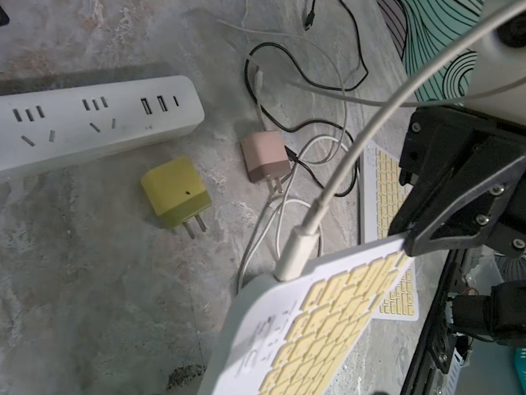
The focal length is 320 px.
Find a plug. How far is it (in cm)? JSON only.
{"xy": [173, 185], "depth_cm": 25.9}
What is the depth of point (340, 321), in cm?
17.7
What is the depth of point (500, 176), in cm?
17.8
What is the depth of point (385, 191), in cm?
49.8
